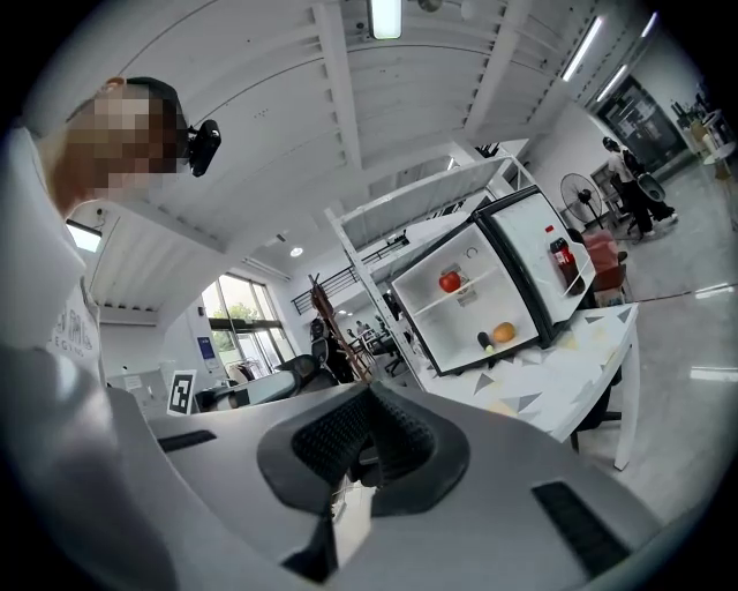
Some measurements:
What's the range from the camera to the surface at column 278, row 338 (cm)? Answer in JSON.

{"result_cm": 551.0}

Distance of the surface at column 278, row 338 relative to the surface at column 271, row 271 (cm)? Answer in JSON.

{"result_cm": 249.3}

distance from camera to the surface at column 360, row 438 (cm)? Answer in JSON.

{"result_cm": 9.0}

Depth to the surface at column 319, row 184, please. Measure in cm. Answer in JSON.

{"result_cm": 181.7}

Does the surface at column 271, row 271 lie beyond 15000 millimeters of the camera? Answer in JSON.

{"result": false}

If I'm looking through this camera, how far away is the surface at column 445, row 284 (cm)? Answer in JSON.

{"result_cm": 59.6}

